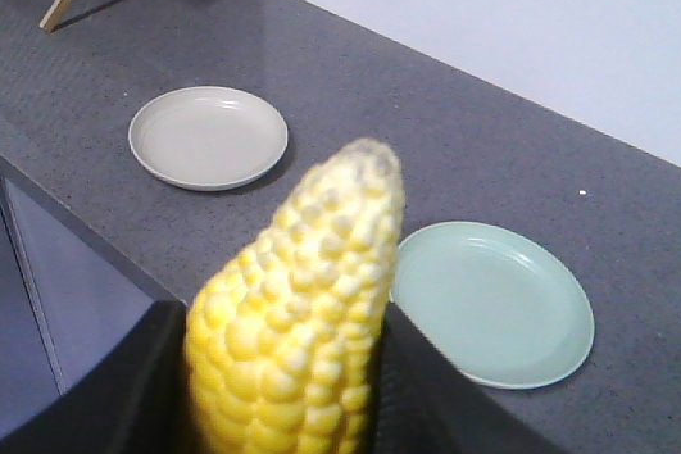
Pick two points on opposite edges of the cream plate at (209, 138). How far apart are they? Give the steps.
Physical size ≈ 19.8 cm
Opposite edges: (128, 138), (287, 138)
Size in the image = 287 - 128 = 159 px
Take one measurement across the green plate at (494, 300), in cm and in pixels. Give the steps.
Physical size ≈ 20.0 cm
Opposite edges: (423, 229), (569, 375)
Size in the image = √((569 - 423)² + (375 - 229)²) = 206 px
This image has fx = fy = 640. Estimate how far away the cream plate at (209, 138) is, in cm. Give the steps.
Depth = focal length · physical size / size in the image = 640 · 19.8 / 159 = 79.7 cm
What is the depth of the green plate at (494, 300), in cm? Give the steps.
Depth = focal length · physical size / size in the image = 640 · 20.0 / 206 = 62.1 cm
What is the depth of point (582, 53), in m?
0.864
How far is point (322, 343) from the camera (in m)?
0.099
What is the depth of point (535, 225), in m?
0.755
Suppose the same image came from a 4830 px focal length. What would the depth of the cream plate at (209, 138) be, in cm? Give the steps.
Depth = focal length · physical size / size in the image = 4830 · 19.8 / 159 = 601.5 cm
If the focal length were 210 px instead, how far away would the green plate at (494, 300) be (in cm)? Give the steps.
Depth = focal length · physical size / size in the image = 210 · 20.0 / 206 = 20.4 cm
